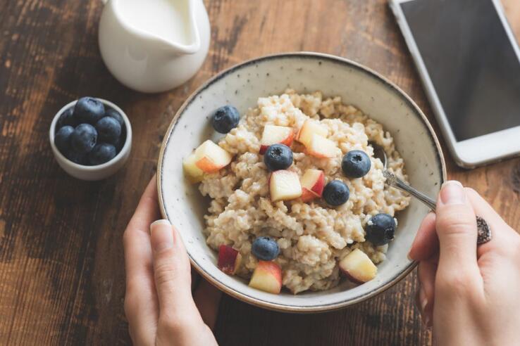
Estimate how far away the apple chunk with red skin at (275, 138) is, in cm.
48.5
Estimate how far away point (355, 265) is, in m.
0.473
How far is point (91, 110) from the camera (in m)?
0.520
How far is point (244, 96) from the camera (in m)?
0.486
